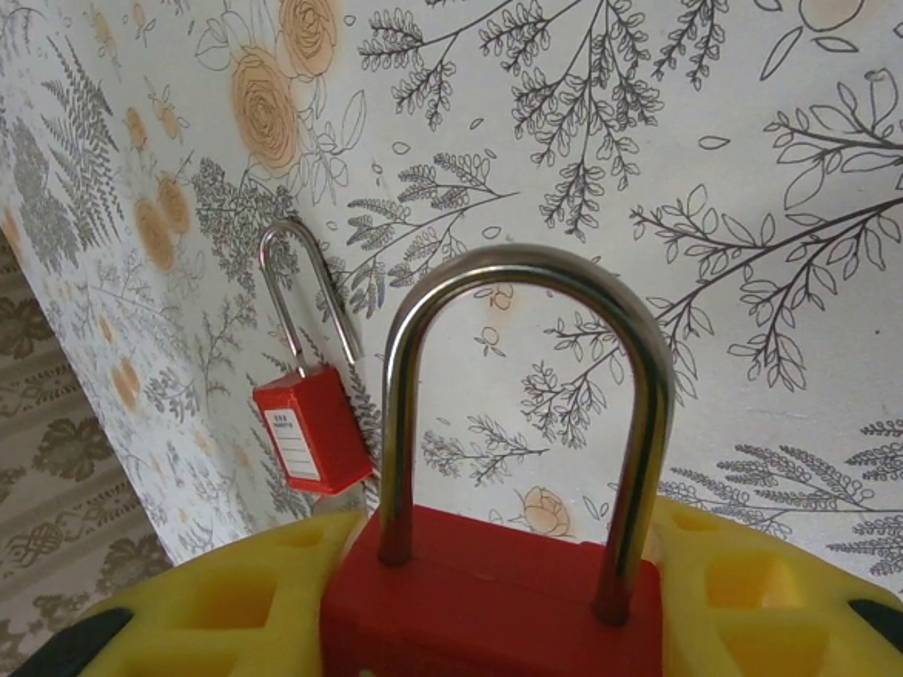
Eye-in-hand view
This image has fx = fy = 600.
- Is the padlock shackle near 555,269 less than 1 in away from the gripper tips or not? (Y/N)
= N.
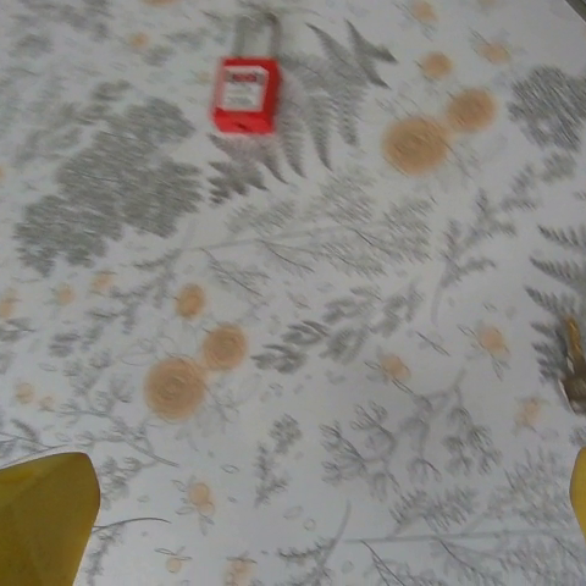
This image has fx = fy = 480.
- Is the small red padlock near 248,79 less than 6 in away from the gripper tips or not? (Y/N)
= N.
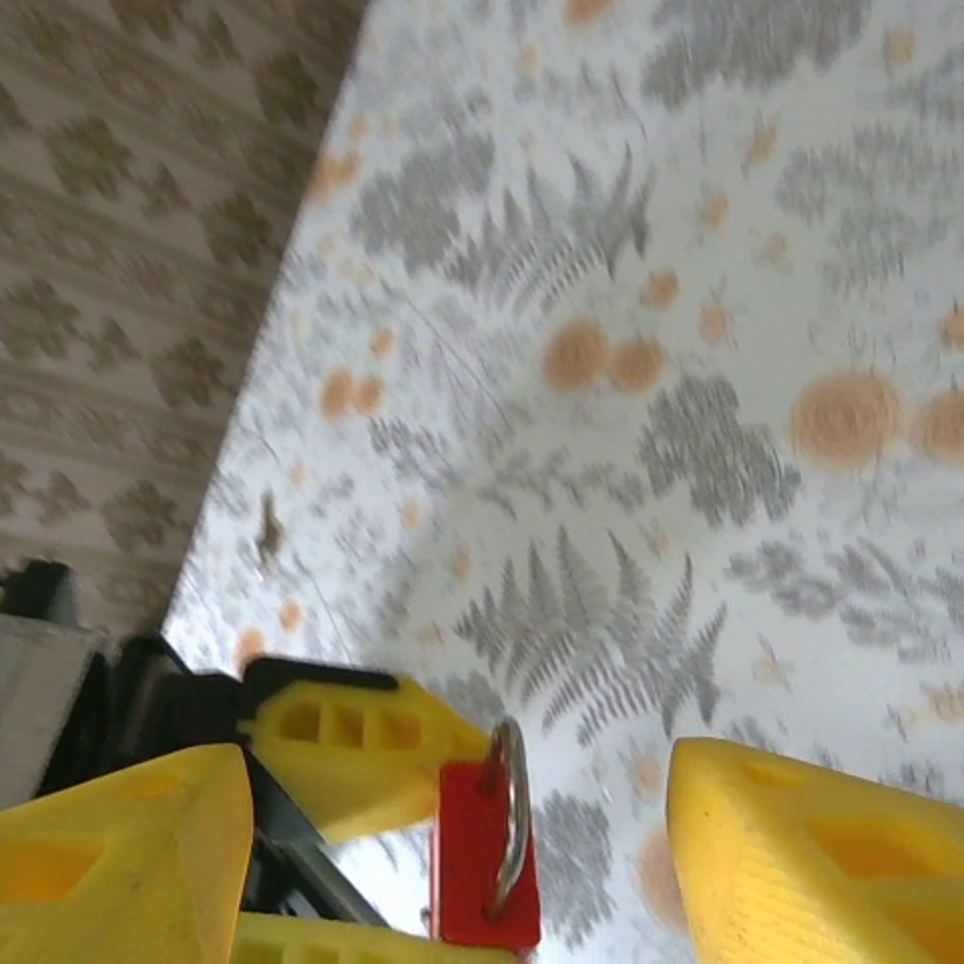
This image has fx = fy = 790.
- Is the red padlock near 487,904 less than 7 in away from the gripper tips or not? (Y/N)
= Y.
